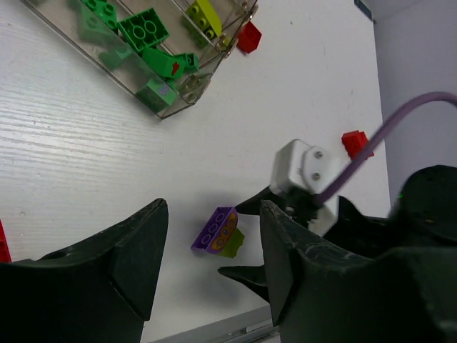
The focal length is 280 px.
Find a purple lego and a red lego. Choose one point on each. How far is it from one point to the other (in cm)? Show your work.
Purple lego: at (211, 241), depth ≈ 31.3 cm
Red lego: at (354, 141), depth ≈ 57.5 cm
Offset across the image ≈ 31.8 cm
Depth offset = 57.5 - 31.3 = 26.2 cm
Straight-line distance = sqrt(offset across the image^2 + depth offset^2) = sqrt(31.8^2 + 26.2^2) = 41.2 cm
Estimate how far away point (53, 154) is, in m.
0.251
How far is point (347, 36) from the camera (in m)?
0.664
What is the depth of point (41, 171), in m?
0.244
